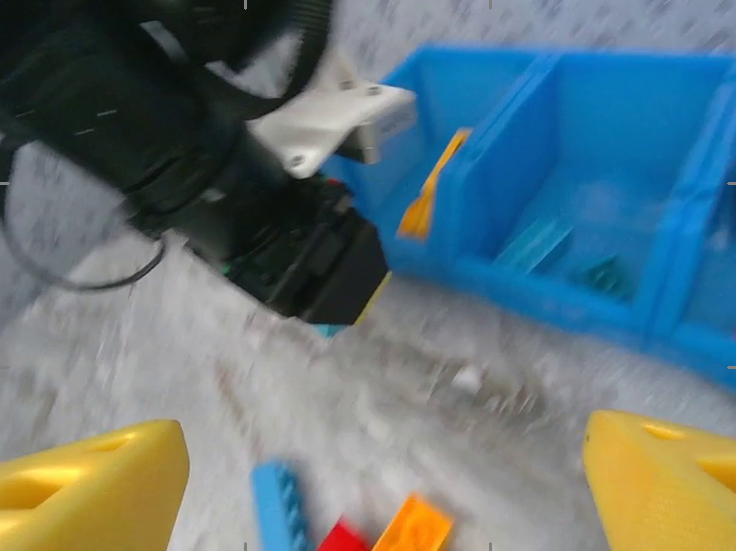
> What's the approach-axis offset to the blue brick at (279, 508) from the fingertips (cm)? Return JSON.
{"estimate_cm": 13.5}
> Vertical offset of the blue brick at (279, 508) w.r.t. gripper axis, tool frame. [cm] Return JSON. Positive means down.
{"down_cm": 19.9}
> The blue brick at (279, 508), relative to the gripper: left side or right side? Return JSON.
{"estimate": "left"}
